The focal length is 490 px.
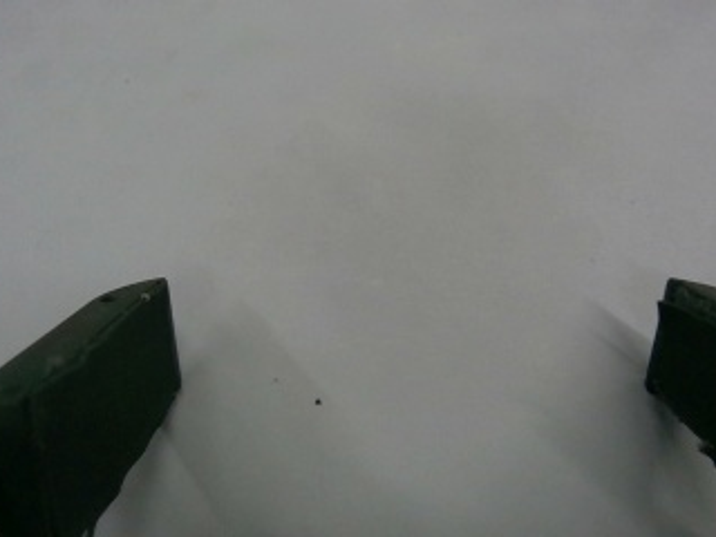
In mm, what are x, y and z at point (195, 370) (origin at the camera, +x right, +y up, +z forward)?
(-33, -20, 98)

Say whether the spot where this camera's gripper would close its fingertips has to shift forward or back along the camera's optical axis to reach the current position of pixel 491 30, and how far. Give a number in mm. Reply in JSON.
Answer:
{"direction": "forward", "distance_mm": 28}

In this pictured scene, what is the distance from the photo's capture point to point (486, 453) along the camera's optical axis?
0.296 ft

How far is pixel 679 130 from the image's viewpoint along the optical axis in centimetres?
12.2

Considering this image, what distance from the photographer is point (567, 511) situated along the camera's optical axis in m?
0.085

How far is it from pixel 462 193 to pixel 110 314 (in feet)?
0.259

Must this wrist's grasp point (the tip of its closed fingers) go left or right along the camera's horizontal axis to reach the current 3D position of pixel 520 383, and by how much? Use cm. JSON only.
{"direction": "right", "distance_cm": 2.1}

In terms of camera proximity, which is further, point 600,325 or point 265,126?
point 265,126

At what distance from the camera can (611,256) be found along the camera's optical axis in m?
0.107

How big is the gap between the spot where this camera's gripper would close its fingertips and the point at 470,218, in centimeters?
2.3

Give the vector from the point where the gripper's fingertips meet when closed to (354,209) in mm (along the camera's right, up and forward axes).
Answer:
(-12, 20, 2)

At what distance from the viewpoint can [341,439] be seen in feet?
0.301

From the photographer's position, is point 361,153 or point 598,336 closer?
point 598,336

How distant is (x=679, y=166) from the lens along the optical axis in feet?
0.385

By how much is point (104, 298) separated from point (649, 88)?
0.140m

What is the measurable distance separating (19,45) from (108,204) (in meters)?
0.068

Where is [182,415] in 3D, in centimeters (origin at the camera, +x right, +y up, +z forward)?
(-3.4, -2.8, 9.5)

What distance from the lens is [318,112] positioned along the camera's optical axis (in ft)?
0.418

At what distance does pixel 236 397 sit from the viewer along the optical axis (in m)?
0.096

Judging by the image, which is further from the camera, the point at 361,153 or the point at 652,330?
the point at 361,153

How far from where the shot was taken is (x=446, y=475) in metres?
0.089

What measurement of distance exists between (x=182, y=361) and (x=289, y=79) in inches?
3.15

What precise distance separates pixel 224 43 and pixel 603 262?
11.7 cm

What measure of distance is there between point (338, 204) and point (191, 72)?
0.200ft

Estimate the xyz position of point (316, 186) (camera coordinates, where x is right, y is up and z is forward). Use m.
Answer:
(-0.010, 0.020, 0.117)
